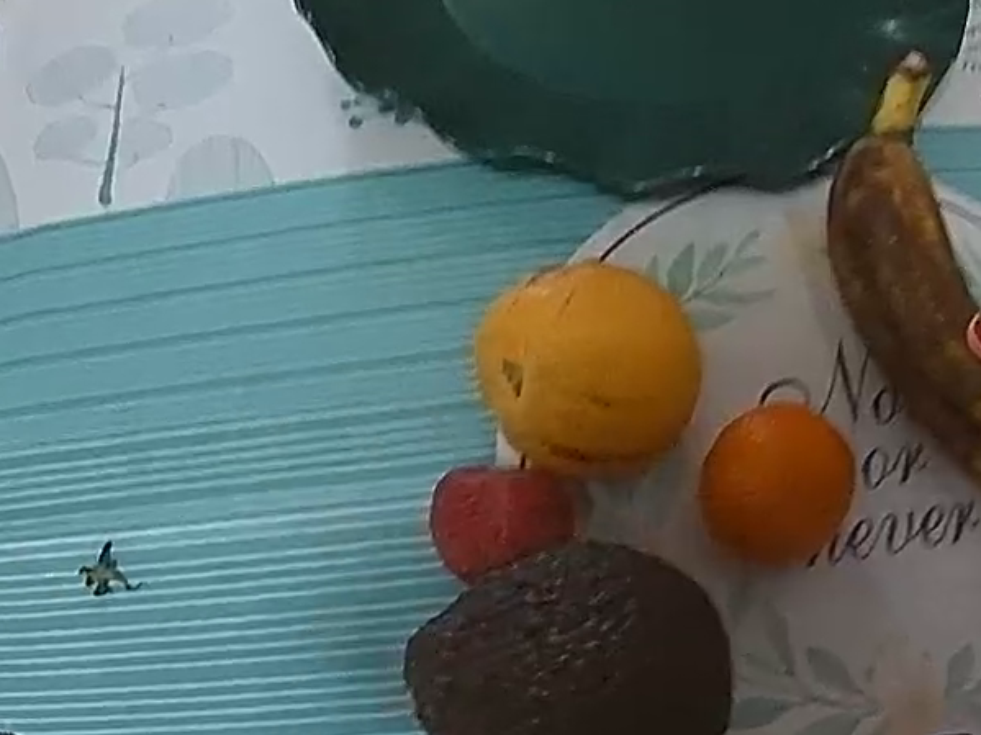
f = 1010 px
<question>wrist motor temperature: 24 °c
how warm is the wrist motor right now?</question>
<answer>the wrist motor is at 24 °c.</answer>
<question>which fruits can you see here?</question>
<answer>banana, orange, avocado, a round yellow fruit, a small red fruit</answer>
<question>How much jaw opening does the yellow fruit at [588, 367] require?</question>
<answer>My estimate is 0.055 m.</answer>
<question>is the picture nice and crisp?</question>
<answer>not really, it's a bit soft and grainy with fine detail smeared.</answer>
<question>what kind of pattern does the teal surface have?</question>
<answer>it's covered in thin parallel ridges or stripes.</answer>
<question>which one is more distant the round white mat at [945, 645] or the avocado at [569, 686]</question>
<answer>My answer is the round white mat.</answer>
